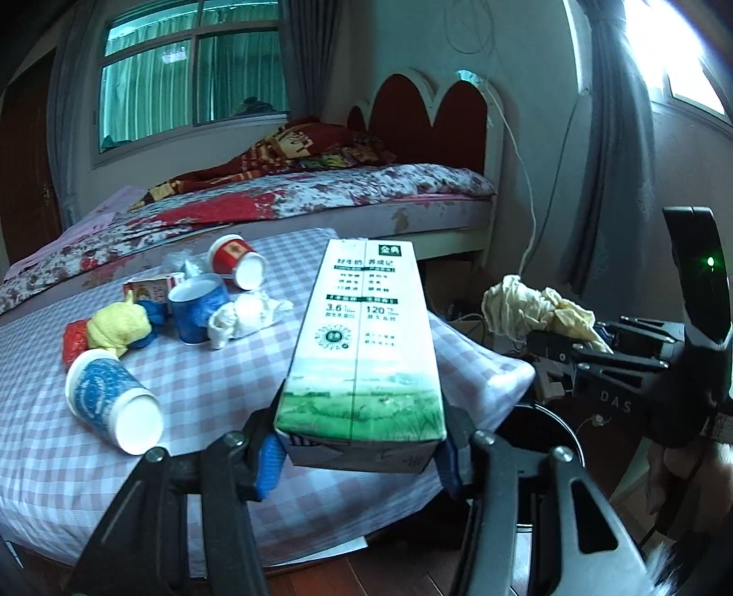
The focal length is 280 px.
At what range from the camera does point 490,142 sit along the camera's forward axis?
82.9 centimetres

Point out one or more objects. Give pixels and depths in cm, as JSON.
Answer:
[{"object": "table", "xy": [193, 367], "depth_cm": 24.3}]

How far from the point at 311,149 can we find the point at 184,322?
4.339 feet

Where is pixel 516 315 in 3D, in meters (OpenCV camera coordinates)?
(0.111, 0.002, 0.175)

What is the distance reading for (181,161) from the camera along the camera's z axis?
1.469 meters

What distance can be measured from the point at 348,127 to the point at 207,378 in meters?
2.116

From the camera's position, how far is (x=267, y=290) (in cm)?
37.1

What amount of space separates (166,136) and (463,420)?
7.540 feet

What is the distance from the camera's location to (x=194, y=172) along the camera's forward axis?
4.320 ft

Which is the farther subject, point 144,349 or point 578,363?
point 144,349

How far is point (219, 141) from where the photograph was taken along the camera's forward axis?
1542 millimetres

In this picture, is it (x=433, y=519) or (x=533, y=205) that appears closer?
(x=433, y=519)

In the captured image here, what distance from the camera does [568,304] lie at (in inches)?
6.21

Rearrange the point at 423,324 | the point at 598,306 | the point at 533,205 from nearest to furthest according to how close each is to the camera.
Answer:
the point at 423,324, the point at 598,306, the point at 533,205

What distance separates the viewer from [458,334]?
29.9 cm

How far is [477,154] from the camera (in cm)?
90.9

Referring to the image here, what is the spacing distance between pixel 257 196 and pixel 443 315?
0.779 meters

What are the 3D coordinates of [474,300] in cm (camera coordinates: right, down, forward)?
(46.4, -4.7, 105.0)
